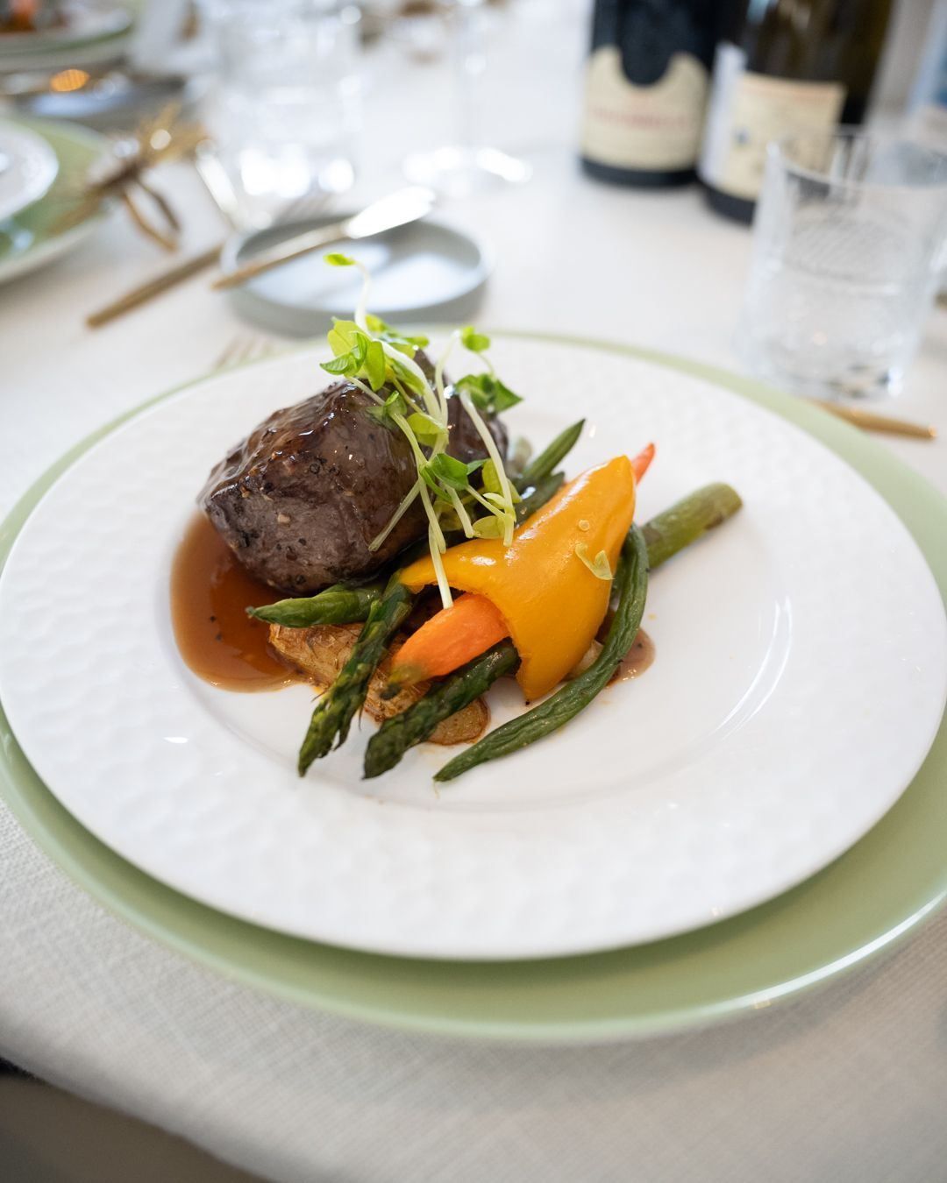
Q1. Width of the yellow bell pepper piece at [548, 571] please.
A. 44 millimeters
B. 92 millimeters
A1. A. 44 millimeters

Q2. What's your best estimate of how long the pea shoot sprout at [429, 423] is?
A. 191 millimeters
B. 353 millimeters
C. 103 millimeters
A2. C. 103 millimeters

Q3. The roasted potato wedge at [331, 658] — real length?
A. 113 millimeters
B. 69 millimeters
A3. B. 69 millimeters

Q4. As seen in the photo, which lies farther from the camera: the pea shoot sprout at [429, 423] or the gold knife at [338, 232]?
A. the pea shoot sprout
B. the gold knife
A4. B. the gold knife

